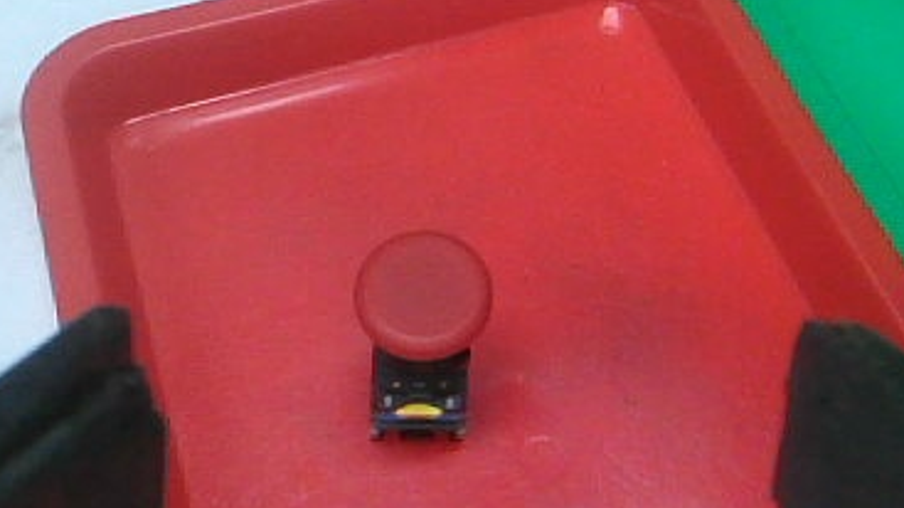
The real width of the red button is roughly 37 mm.
